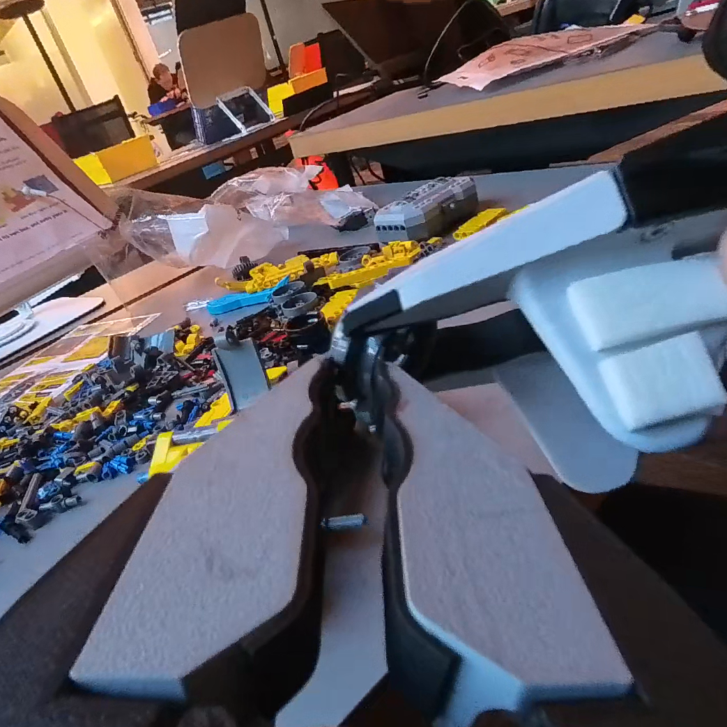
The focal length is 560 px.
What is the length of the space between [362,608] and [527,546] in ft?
0.428

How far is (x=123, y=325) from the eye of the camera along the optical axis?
23.49 inches

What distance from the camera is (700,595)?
0.271m

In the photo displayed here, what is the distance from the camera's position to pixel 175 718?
0.058m

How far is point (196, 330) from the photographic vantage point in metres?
0.506

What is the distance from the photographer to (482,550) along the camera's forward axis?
0.078m

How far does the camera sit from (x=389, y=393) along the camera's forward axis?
0.118 m

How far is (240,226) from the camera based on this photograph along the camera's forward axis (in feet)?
2.051

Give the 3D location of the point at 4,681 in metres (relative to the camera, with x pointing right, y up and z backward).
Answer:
(-0.041, -0.036, -0.060)

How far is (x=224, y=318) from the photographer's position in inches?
20.61

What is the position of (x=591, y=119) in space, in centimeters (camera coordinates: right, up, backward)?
(23.3, 24.5, -61.1)

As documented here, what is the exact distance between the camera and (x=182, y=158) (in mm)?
2083

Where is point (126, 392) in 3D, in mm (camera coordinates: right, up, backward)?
(-178, -24, -418)
